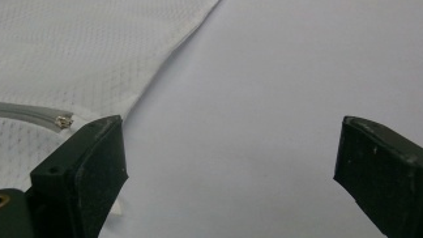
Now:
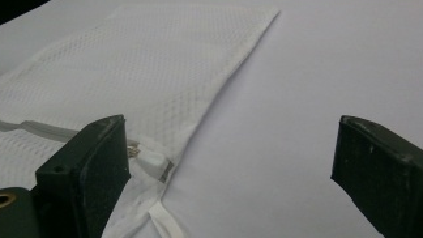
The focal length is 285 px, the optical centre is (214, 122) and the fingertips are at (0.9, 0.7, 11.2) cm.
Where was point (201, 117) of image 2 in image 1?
[144, 88]
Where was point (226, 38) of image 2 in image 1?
[173, 13]
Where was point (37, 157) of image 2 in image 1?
out of view
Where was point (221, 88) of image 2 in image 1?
[166, 59]
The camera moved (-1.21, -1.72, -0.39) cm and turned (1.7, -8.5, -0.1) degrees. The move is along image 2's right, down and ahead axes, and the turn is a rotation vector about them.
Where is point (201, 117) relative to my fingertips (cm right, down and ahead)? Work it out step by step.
Match in image 1: (144, 88)
Lens distortion: small
With the camera's turn undone = (144, 88) rotated by (-1.7, 8.5, 0.1) degrees = (188, 97)
Parallax in y = 97 - 117 = -20 px
Pixels from centre = 97 - 122 = -25 px
Depth = (focal length * move down - pixels from centre * move ahead) / parallax = (285 * (-1.72) - (-25) * (-0.39)) / (-20) = (-490.2 - 9.75) / (-20) = -499.95 / (-20) = 25.0 cm
Right of the camera = (x - centre x) * depth / focal length = (201 - 214) * 25.0 / 285 = -1.1 cm
Down from the camera = (y - centre y) * depth / focal length = (117 - 122) * 25.0 / 285 = -0.4 cm
Offset = (right, down, depth) - fingertips = (-1.1, -0.4, 25.0) - (0.9, 0.7, 11.2) = (-2.0, -1.1, 13.8) cm
Between the fingers? no
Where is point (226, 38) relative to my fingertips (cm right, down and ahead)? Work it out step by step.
Match in image 1: (173, 13)
Lens distortion: small, but the point shifts too little to triangulate reliably
Depth ≈ 34.7 cm
Right of the camera = (x - centre x) * depth / focal length = (226 - 214) * 34.7 / 285 = 1.5 cm
Down from the camera = (y - centre y) * depth / focal length = (38 - 122) * 34.7 / 285 = -10.2 cm
Offset = (right, down, depth) - fingertips = (1.5, -10.2, 34.7) - (0.9, 0.7, 11.2) = (0.6, -10.9, 23.5) cm
Between the fingers? no
